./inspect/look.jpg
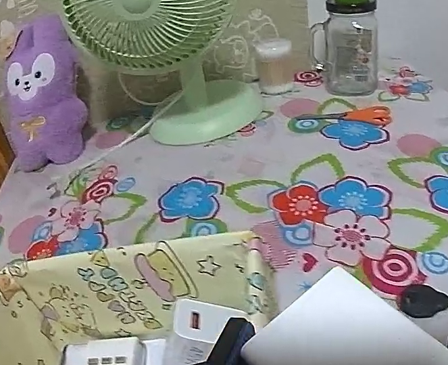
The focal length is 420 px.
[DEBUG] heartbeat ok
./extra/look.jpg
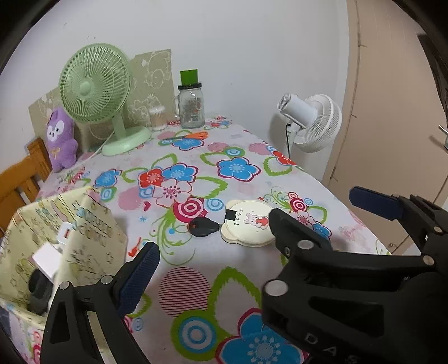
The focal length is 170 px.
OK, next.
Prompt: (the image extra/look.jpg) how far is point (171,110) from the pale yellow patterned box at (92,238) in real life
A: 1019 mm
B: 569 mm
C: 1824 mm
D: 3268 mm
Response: B

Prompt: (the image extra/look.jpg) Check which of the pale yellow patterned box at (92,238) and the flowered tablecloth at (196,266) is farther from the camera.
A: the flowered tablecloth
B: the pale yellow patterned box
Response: A

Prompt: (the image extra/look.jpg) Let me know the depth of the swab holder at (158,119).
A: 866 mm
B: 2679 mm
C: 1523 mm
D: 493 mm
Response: D

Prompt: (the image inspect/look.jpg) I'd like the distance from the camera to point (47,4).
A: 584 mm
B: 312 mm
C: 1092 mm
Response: A

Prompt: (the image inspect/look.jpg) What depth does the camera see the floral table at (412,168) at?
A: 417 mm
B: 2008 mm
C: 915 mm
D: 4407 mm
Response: A

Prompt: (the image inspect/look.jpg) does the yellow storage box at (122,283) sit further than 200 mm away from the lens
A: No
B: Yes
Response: B

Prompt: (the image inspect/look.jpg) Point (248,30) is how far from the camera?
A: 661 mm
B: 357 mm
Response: A

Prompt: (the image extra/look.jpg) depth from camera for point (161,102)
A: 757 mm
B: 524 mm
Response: B

